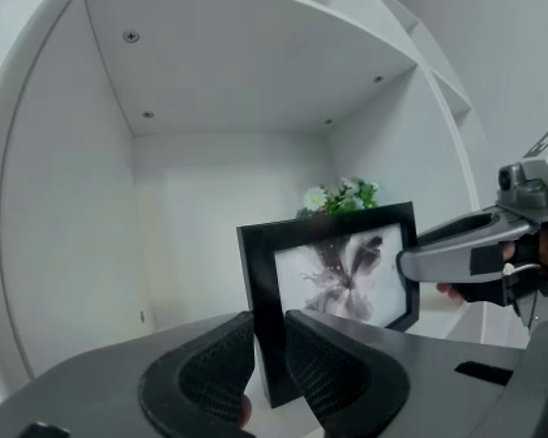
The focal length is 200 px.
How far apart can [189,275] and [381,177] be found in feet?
1.170

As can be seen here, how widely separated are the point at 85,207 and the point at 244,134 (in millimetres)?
291

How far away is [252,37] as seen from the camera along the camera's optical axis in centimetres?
15.5

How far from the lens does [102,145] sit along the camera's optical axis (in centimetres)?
15.0

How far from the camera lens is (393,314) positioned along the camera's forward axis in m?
0.144

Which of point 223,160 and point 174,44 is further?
point 223,160

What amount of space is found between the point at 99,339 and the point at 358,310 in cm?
18.5

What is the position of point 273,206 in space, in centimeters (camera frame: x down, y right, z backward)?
(-2.2, -0.1, -35.1)

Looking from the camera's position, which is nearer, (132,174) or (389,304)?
(389,304)

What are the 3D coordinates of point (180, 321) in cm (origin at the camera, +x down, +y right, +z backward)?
(15.9, -14.2, -26.6)

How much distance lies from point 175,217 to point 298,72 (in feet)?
0.891

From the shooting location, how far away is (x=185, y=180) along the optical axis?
299mm

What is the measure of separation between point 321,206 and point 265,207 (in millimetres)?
102

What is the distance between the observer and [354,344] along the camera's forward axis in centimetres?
6.4

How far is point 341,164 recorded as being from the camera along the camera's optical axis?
0.401 meters

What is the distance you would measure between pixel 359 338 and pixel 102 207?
0.217 metres

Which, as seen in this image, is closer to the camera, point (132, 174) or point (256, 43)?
point (256, 43)

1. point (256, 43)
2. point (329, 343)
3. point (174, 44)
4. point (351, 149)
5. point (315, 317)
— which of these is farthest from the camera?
point (351, 149)

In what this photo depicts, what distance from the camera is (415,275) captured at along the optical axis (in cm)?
13.4

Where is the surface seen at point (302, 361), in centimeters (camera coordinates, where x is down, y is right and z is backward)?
(7.2, 1.5, -8.7)

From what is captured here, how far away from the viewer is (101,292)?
0.120 meters

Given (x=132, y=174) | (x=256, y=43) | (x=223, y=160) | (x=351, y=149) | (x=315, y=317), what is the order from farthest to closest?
(x=351, y=149) → (x=223, y=160) → (x=132, y=174) → (x=256, y=43) → (x=315, y=317)

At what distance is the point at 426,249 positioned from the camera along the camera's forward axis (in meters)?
0.129
